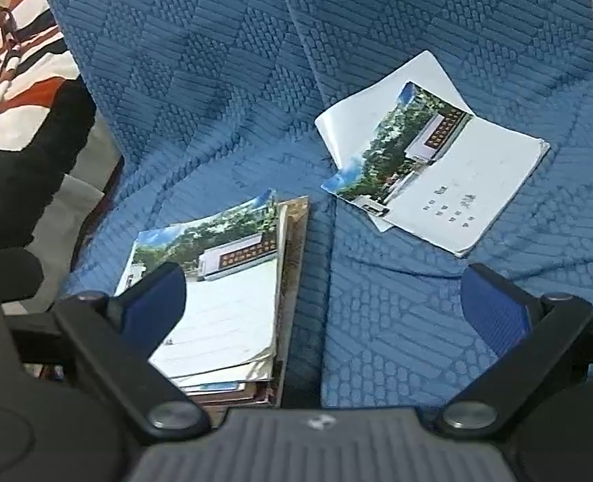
Prompt: Need depth of pixel x=224, y=154 from the camera. Round it. Say it as you would aloud.
Response: sixty-seven centimetres

Prompt: Measure pixel x=2, y=40 to pixel x=380, y=206, straight line. Round it. Say it as you would aloud.
Response: one hundred twenty-six centimetres

Prompt: How far does pixel x=207, y=102 sit from pixel x=358, y=316? Round it. Say it as you would aloud.
Response: thirty-nine centimetres

Prompt: For this photo, is pixel x=160, y=392 or pixel x=2, y=40 closer to the camera?
Response: pixel x=160, y=392

Prompt: Pixel x=96, y=96 from pixel x=160, y=392, distance? Round it. Say it as you would aloud.
Response: sixty-nine centimetres

